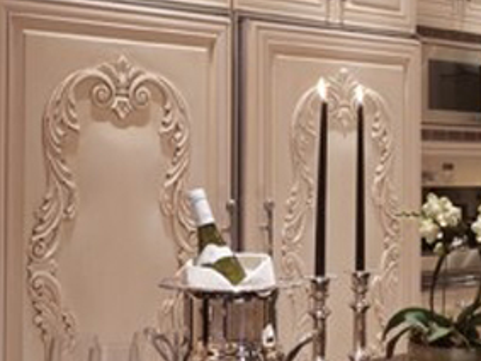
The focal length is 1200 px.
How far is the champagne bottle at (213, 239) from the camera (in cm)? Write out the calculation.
Opposite edges: (190, 193), (238, 286)
Actual size: about 16.0 cm
Size in pixels = sqrt((238 - 190)^2 + (286 - 193)^2) = 105 px
Depth = focal length * actual size / size in pixels = 1200 * 16.0 / 105 = 182.9 cm
